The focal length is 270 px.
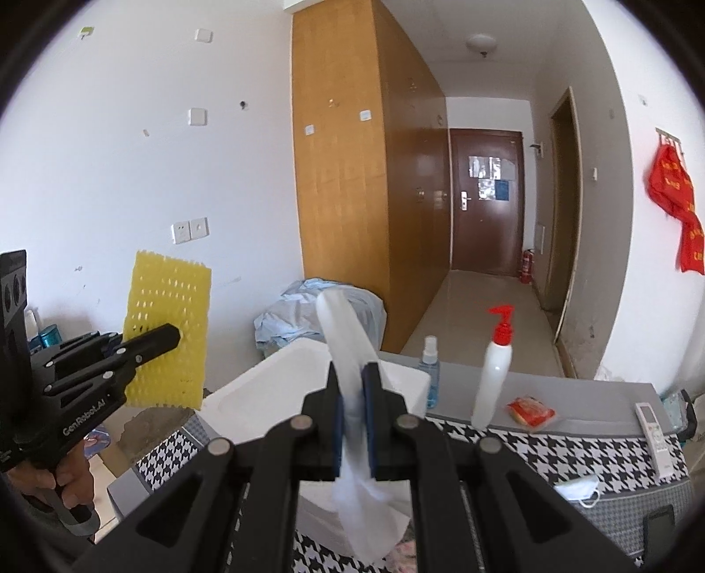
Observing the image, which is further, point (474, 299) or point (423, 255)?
point (474, 299)

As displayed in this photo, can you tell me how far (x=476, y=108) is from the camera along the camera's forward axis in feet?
8.83

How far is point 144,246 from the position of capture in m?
0.80

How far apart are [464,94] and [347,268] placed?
3.16 metres

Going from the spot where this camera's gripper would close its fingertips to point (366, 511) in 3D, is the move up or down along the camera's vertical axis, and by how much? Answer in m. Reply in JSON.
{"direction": "down", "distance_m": 0.057}

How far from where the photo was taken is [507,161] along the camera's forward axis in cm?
279.5

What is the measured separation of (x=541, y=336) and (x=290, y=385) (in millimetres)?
2309

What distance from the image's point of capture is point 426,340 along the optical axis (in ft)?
1.29

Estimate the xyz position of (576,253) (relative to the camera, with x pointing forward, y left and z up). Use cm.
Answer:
(144.0, -162.4, 33.9)

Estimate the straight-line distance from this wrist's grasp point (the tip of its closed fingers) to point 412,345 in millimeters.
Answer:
1931

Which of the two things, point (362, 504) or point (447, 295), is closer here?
point (362, 504)

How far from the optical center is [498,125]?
2.65 metres

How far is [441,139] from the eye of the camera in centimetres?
258.3

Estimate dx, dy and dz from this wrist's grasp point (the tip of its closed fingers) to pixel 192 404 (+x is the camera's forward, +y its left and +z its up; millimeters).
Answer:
(42, 125, -44)

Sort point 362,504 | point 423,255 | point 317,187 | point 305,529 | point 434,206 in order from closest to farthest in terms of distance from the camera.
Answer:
1. point 362,504
2. point 305,529
3. point 317,187
4. point 423,255
5. point 434,206

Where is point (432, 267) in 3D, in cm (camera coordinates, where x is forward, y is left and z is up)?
(254.3, -77.9, 31.8)

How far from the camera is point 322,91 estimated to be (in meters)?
1.21

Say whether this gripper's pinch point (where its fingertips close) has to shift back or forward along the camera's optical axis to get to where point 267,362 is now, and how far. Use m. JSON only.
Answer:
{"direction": "forward", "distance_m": 0.173}

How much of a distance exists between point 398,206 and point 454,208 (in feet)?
7.68

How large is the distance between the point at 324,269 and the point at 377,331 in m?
0.51

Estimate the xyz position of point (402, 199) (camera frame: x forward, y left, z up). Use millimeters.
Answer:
(1525, -294, 602)

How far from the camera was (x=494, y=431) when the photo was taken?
1.137ft

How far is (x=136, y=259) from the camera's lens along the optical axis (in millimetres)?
140

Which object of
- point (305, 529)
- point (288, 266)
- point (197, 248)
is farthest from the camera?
point (288, 266)

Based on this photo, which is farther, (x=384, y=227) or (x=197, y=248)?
(x=384, y=227)

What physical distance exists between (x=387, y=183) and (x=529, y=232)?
2.80 meters

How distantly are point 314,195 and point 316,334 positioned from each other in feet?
2.73
